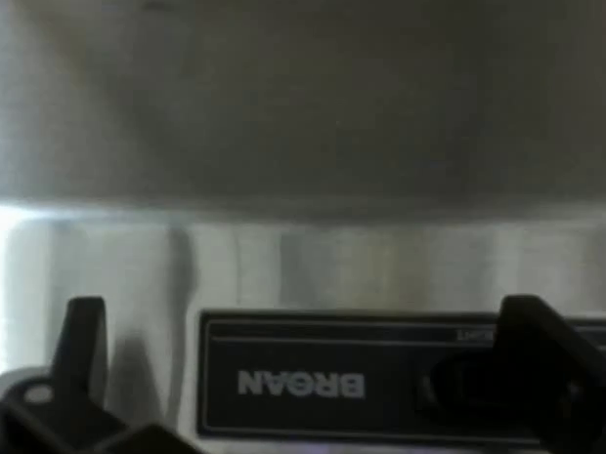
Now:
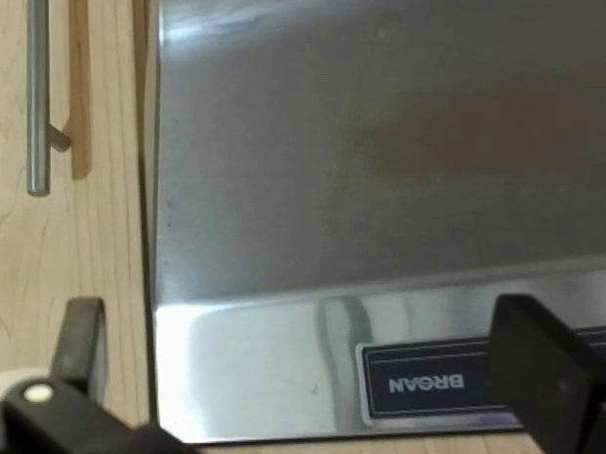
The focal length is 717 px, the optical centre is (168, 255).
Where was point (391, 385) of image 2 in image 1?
[242, 381]
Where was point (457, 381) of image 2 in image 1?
[354, 385]
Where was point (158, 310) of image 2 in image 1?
out of view
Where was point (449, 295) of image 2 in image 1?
[352, 243]
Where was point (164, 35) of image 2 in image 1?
out of view
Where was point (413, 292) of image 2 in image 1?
[297, 231]
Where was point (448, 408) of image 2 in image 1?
[324, 431]
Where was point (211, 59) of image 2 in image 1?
out of view
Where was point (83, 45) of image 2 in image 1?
out of view
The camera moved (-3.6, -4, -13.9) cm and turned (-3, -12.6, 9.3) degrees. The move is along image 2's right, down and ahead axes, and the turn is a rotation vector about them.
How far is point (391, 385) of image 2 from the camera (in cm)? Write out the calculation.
Same point in image 1: (242, 381)
Lens distortion: small
Corrected for the turn = (242, 381) rotated by (3, 12.6, -9.3) degrees = (424, 321)
Shift in y = 321 - 385 = -64 px
Pixels from centre = 321 - 255 = 66 px
Depth = (focal length · move down - pixels from centre · move ahead) / shift = (717 · (-4) - 66 · (-13.9)) / (-64) = (-2868 - (-917.4)) / (-64) = -1950.6 / (-64) = 30.5 cm
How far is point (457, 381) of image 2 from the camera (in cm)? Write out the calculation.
Same point in image 1: (354, 385)
Lens distortion: small
Corrected for the turn = (354, 385) rotated by (3, 12.6, -9.3) degrees = (551, 309)
Shift in x = 551 - 457 = 94 px
Pixels from centre = 551 - 168 = 383 px
Depth = (focal length · move right - pixels from centre · move ahead) / shift = (717 · (-3.6) - 383 · (-13.9)) / 94 = (-2581.2 - (-5323.7)) / 94 = 2742.5 / 94 = 29.2 cm
